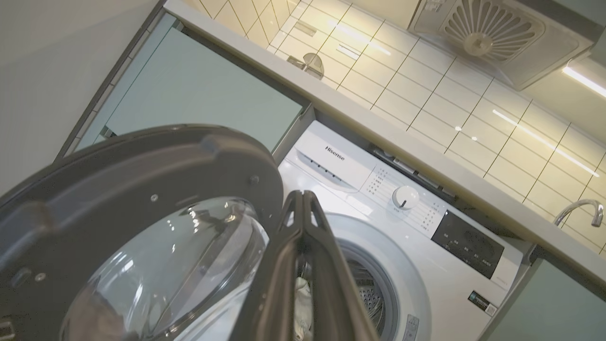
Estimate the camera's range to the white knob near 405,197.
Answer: 51.3 centimeters
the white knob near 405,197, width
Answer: 6.1 centimeters
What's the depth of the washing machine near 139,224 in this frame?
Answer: 20.5 centimeters
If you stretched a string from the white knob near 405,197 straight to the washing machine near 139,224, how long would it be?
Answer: 48.4 centimeters
